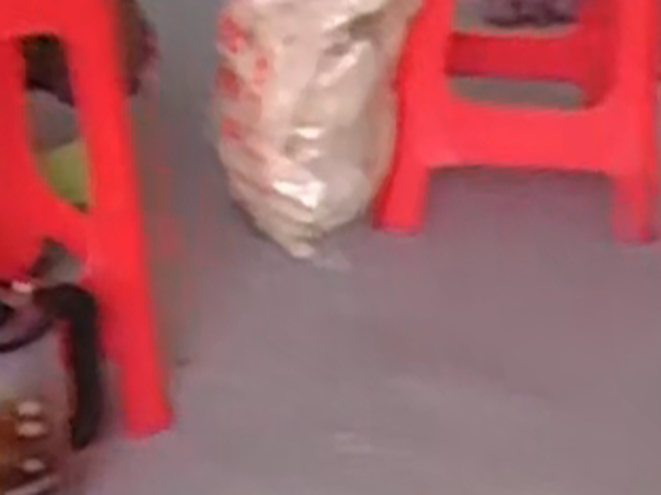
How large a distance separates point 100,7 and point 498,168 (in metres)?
0.602

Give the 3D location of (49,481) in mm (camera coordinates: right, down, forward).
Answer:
(-217, 181, 1204)

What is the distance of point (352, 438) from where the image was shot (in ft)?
4.676

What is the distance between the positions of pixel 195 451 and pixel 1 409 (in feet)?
0.769

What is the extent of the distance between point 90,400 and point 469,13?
5.131ft

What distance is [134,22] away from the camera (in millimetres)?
1606

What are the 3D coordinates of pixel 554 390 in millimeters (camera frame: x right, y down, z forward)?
(235, 150, 1635)

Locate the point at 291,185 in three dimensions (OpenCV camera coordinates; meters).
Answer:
(-0.043, -0.068, 1.716)

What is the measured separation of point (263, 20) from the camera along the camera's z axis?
1.659 m

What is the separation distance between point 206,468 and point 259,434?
7.8 cm

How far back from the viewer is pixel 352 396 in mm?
1482

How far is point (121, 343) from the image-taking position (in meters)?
1.341

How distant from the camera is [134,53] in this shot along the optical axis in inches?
64.48

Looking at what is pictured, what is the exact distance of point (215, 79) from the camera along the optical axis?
5.705 ft

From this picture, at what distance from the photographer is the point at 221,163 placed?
1.755 metres

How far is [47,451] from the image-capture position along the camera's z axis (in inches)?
47.28

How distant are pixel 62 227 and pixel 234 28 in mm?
287

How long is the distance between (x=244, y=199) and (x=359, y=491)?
48.1cm
